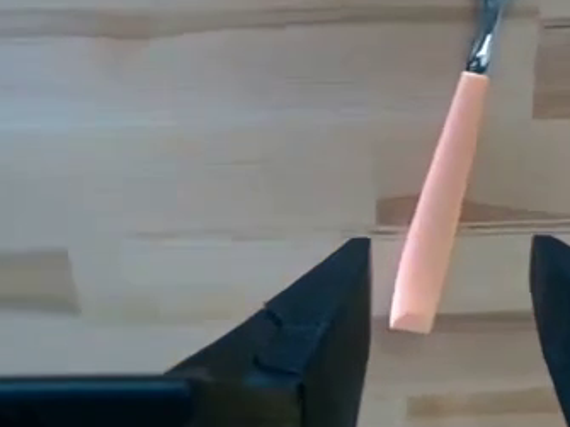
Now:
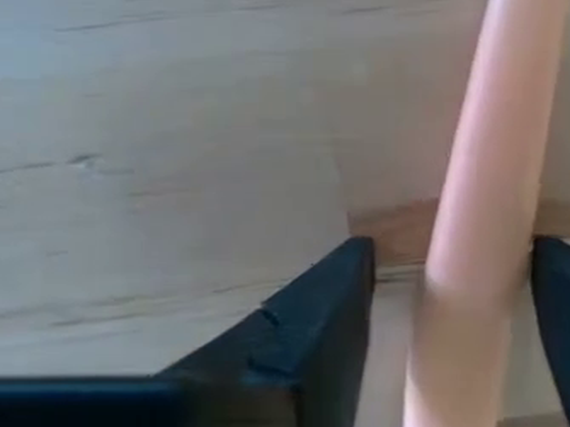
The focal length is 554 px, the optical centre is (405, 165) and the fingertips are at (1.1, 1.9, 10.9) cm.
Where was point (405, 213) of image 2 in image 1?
[404, 199]
